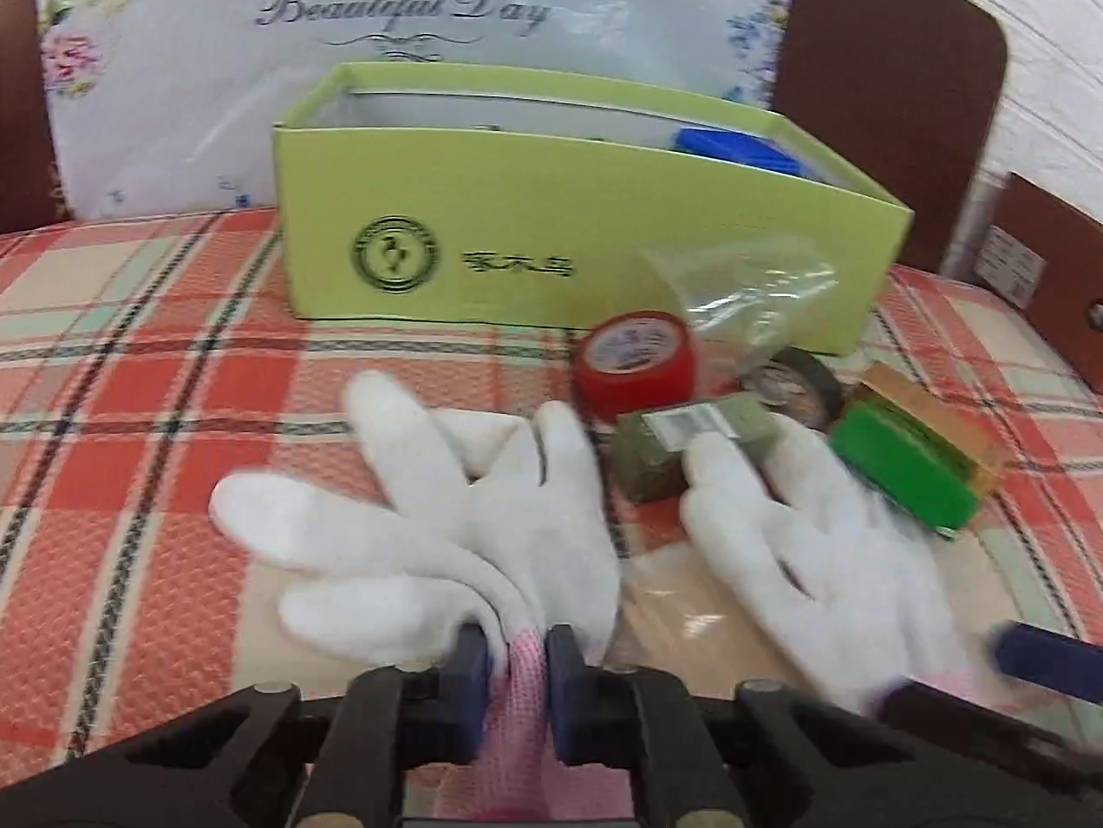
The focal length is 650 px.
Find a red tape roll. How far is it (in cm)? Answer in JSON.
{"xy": [636, 362], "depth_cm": 22.6}
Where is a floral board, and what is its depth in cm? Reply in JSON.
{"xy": [398, 54], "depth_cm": 31.8}
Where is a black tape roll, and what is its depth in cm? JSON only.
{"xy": [797, 388], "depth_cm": 23.9}
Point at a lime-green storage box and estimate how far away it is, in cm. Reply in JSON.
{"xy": [571, 245], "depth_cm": 24.8}
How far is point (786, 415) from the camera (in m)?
0.247
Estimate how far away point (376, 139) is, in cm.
20.8
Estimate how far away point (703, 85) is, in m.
0.343
